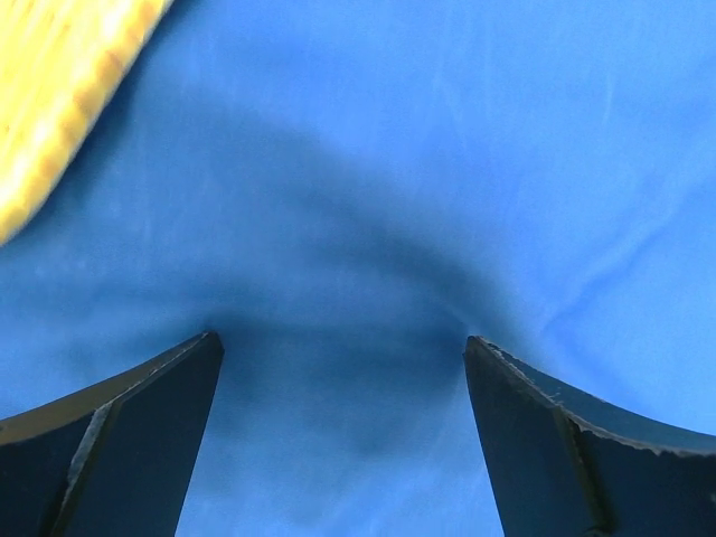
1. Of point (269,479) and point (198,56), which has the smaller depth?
Point (198,56)
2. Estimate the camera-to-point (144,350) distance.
Approximately 14.4 cm
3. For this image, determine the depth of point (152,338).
Approximately 14.3 cm
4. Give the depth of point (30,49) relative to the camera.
Approximately 11.0 cm
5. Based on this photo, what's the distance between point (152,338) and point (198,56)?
Approximately 8.9 cm
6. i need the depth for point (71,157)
Approximately 11.9 cm
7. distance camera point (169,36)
Approximately 12.6 cm
